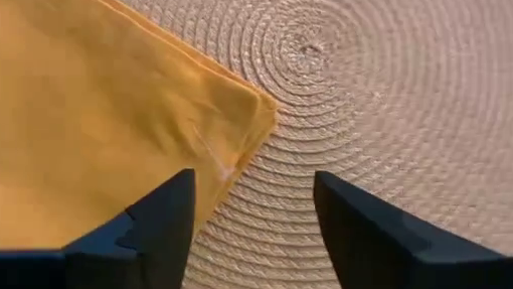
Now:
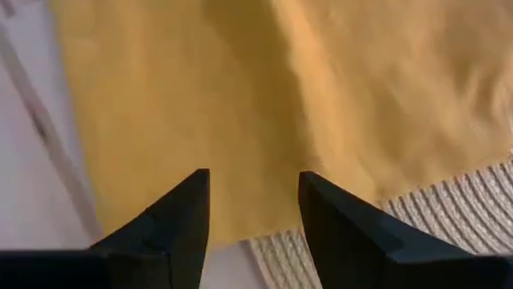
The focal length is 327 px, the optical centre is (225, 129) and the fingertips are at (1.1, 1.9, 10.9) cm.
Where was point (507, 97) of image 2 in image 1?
[196, 127]
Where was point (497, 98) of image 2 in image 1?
[187, 134]
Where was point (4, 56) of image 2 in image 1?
out of view
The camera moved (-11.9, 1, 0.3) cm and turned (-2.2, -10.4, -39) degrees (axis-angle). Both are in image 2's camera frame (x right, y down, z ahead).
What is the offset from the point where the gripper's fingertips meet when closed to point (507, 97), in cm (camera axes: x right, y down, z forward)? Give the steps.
Match in image 1: (196, 127)
Lens distortion: small
Without the rotation = (196, 127) rotated by (2.2, 10.4, 39) degrees = (263, 117)
Disparity in x = 263 − 507 = -244 px
Pixels from centre = 263 − 225 = 38 px
Depth = (focal length × move right − pixels from centre × move ahead) / disparity = (327 × (-11.9) − 38 × 0.3) / (-244) = (-3891.3 − 11.4) / (-244) = -3902.7 / (-244) = 16.0 cm
Right of the camera ≈ 14.0 cm
Down from the camera ≈ -1.6 cm
From the fingertips = (right, down, depth) − fingertips = (14.0, -1.6, 16.0) − (1.1, 1.9, 10.9) = (12.9, -3.5, 5.1) cm
Is that point where the fingertips would close? no
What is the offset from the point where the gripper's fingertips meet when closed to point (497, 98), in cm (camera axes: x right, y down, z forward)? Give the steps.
Match in image 1: (187, 134)
Lens distortion: small
Without the rotation = (187, 134) rotated by (2.2, 10.4, 39) degrees = (252, 117)
Disparity in x = 252 − 497 = -245 px
Pixels from centre = 252 − 225 = 27 px
Depth = (focal length × move right − pixels from centre × move ahead) / disparity = (327 × (-11.9) − 27 × 0.3) / (-245) = (-3891.3 − 8.1) / (-245) = -3899.4 / (-245) = 15.9 cm
Right of the camera ≈ 13.4 cm
Down from the camera ≈ -1.5 cm
From the fingertips = (right, down, depth) − fingertips = (13.4, -1.5, 15.9) − (1.1, 1.9, 10.9) = (12.3, -3.4, 5.0) cm
Is that point where the fingertips would close? no
